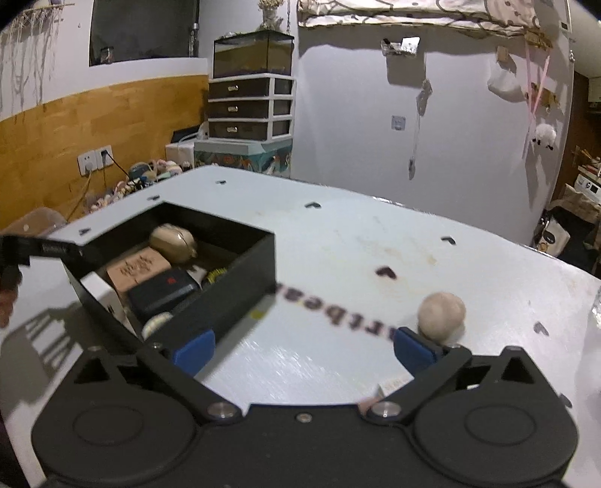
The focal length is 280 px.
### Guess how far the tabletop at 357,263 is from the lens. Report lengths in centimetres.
The range from the camera to the tabletop at 357,263 is 36.9 centimetres.

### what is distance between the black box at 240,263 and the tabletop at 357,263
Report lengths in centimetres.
The black box at 240,263 and the tabletop at 357,263 are 17.9 centimetres apart.

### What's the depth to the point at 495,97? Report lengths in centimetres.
The point at 495,97 lies at roughly 70.0 centimetres from the camera.

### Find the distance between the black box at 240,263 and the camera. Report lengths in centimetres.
From the look of it, the black box at 240,263 is 24.2 centimetres from the camera.

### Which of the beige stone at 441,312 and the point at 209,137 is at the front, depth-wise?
Looking at the beige stone at 441,312 and the point at 209,137, the camera sits closer to the beige stone at 441,312.

